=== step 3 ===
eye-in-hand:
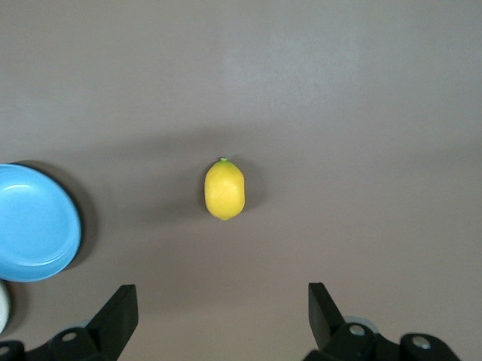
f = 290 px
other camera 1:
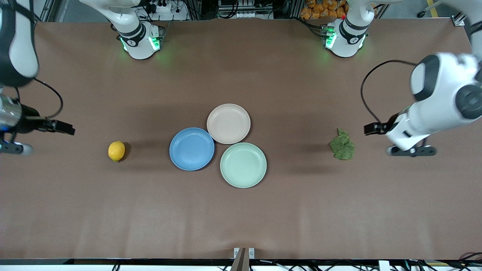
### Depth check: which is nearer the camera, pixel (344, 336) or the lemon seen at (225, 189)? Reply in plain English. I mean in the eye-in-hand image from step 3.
Looking at pixel (344, 336) and the lemon seen at (225, 189), what sits nearer the lens is pixel (344, 336).

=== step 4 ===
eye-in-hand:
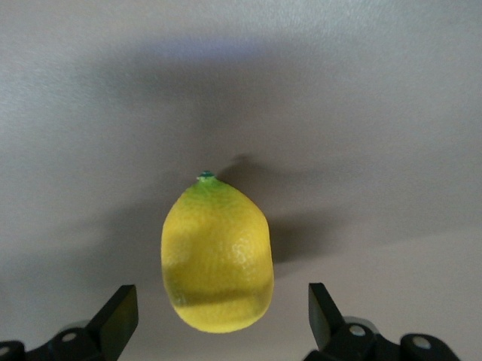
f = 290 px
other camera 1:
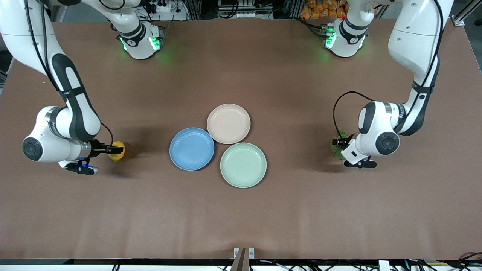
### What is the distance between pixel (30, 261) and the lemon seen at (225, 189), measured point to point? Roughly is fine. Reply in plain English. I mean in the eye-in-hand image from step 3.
The estimated distance from the lemon seen at (225, 189) to pixel (30, 261) is 0.36 metres.

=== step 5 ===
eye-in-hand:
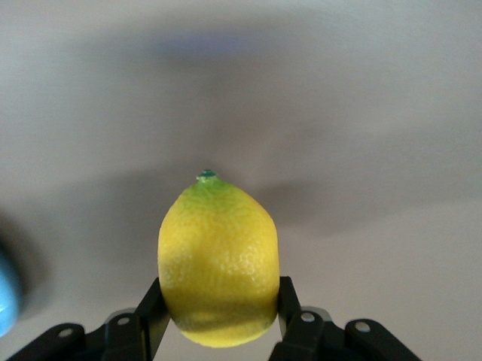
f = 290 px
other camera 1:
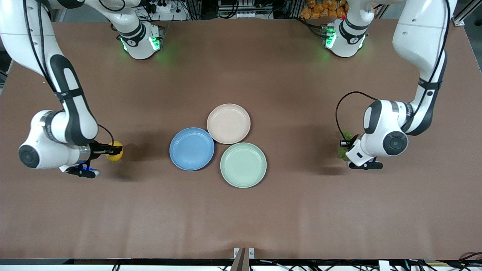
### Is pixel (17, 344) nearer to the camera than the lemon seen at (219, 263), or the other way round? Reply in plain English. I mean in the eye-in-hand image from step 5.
The lemon seen at (219, 263) and pixel (17, 344) differ in depth, and the closer of them is the lemon seen at (219, 263).

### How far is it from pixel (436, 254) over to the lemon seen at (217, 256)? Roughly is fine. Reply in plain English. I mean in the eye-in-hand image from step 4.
Measured point to point, pixel (436, 254) and the lemon seen at (217, 256) are 0.15 metres apart.

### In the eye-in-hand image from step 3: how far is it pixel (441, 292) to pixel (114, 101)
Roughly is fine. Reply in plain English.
The real-world distance between pixel (441, 292) and pixel (114, 101) is approximately 0.64 metres.

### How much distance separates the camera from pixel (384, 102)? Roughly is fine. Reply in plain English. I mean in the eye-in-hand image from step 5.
The picture puts pixel (384, 102) at a depth of 0.18 metres.

